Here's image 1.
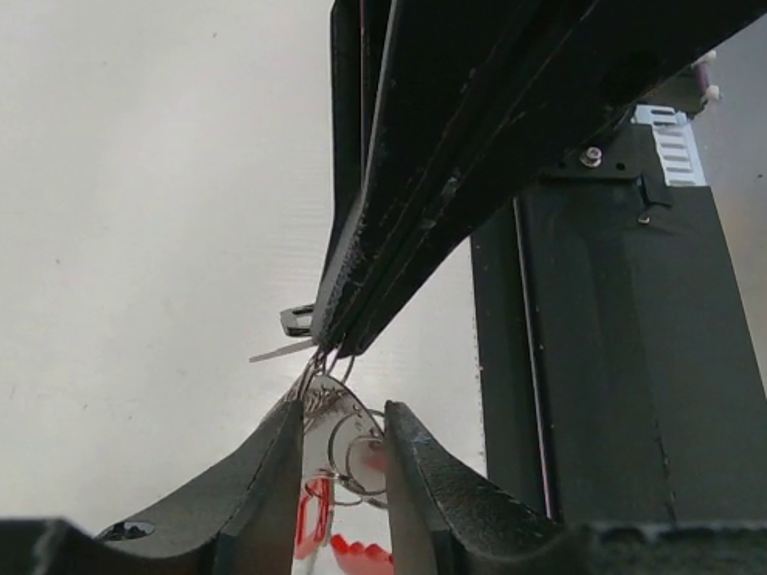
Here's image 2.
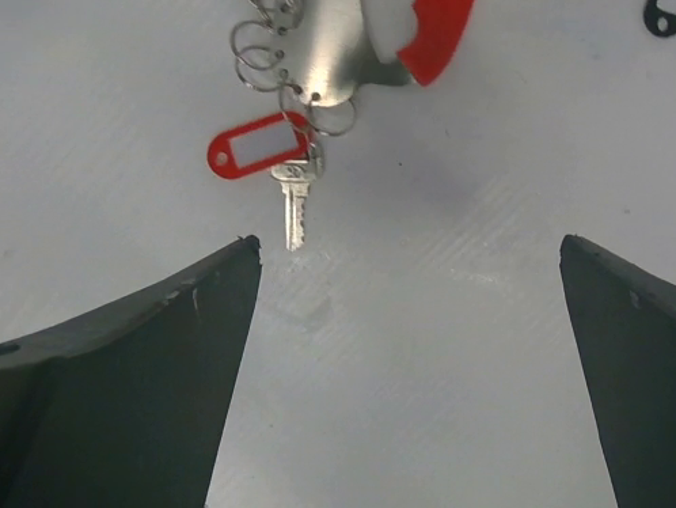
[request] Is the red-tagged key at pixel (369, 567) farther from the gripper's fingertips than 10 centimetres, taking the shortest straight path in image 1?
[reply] yes
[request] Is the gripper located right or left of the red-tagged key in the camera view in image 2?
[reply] right
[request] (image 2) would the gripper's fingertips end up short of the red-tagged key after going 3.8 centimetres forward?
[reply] yes
